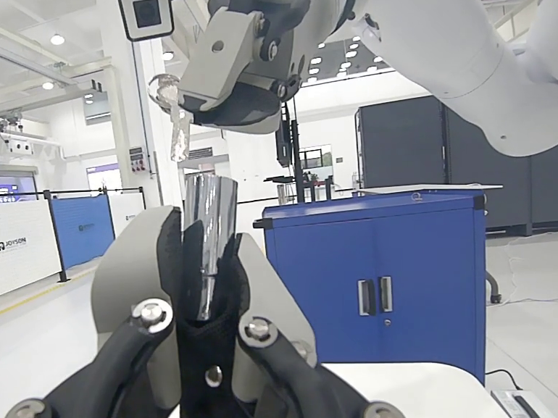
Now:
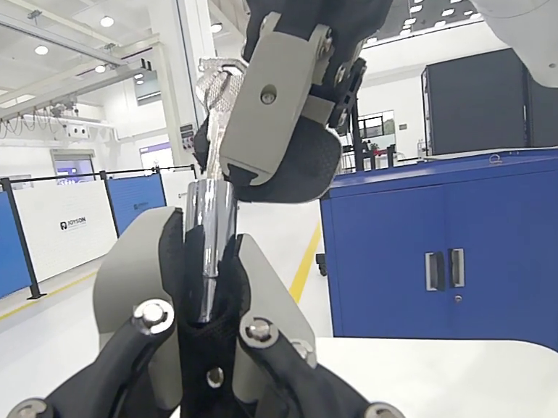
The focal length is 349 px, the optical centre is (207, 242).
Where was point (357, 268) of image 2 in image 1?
[298, 294]
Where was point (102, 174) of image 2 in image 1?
[46, 193]
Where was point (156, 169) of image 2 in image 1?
[103, 190]
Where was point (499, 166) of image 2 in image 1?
[420, 203]
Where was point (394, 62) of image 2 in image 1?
[331, 101]
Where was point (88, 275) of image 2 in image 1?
[27, 299]
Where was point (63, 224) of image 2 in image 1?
[1, 245]
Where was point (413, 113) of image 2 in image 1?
[348, 148]
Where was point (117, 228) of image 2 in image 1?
[60, 250]
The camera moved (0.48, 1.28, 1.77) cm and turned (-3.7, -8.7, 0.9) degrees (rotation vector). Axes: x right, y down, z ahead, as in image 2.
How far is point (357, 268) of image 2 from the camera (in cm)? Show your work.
In image 1: (298, 294)
Lens distortion: small
Corrected for the turn = (298, 294) rotated by (3.7, 8.7, -0.9) degrees = (357, 271)
Disparity in y = 271 - 268 = 3 px, too small to triangulate
Estimated depth ~ 102.4 cm
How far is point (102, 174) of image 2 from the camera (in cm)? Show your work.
In image 1: (46, 193)
Lens distortion: small
Corrected for the turn = (46, 193) rotated by (3.7, 8.7, -0.9) degrees = (104, 175)
Disparity in x = 104 - 102 = 2 px, too small to triangulate
Estimated depth ~ 453.2 cm
